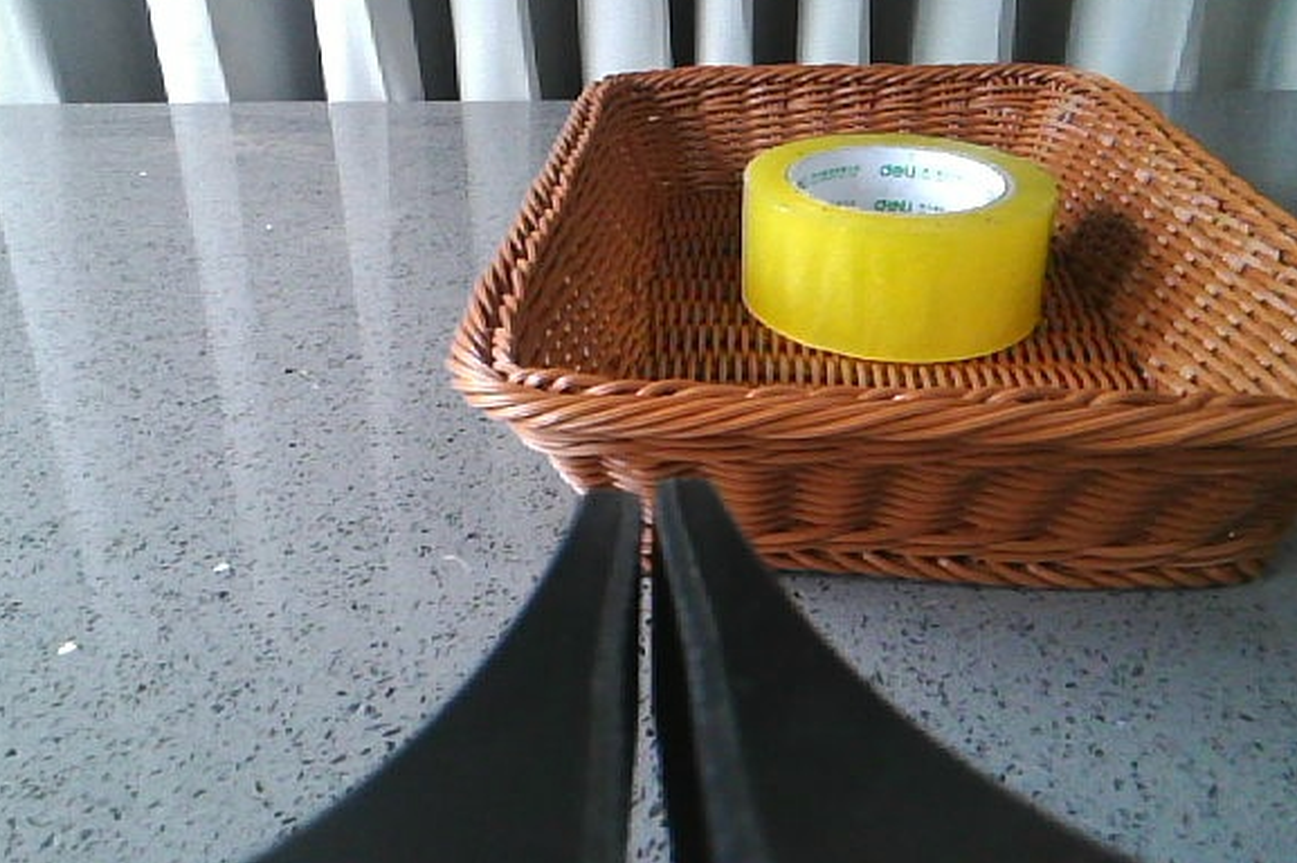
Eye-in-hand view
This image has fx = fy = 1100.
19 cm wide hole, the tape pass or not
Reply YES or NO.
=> YES.
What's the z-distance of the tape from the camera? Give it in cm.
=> 36.5 cm, roughly.
